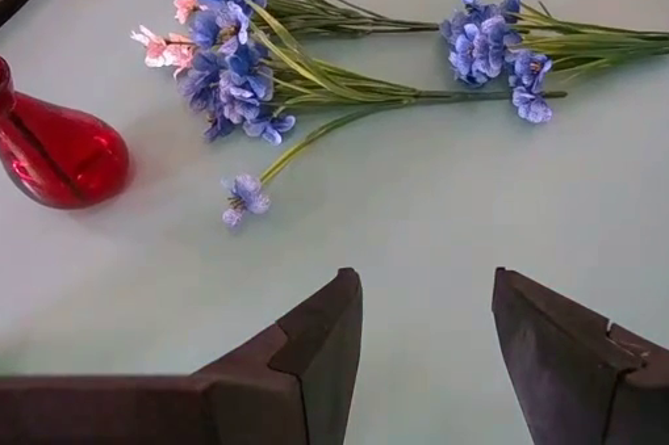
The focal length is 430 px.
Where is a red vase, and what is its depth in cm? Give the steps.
Position in the image: (62, 150)
Opposite edges: (13, 180), (59, 107)
Span in the image = √((59 - 13)² + (180 - 107)²) = 86 px
Real span ≈ 5.4 cm
Distance = focal length · real span / span in the image = 430 · 5.4 / 86 = 27.0 cm
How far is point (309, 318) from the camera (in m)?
0.077
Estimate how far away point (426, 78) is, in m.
0.340
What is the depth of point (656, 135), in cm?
31.1
